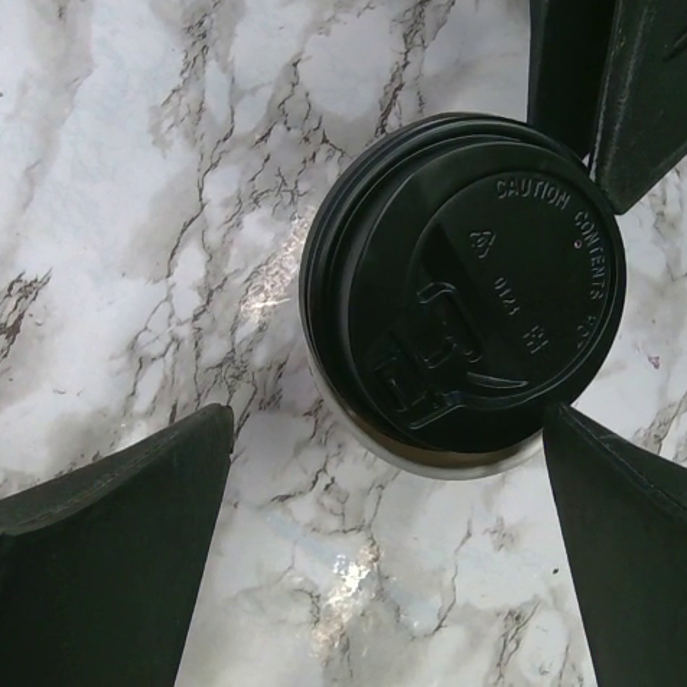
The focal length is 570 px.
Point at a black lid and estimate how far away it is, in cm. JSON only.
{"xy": [461, 279], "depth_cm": 13.6}
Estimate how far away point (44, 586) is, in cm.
7.4
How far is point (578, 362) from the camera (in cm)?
15.1
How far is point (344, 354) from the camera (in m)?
0.136
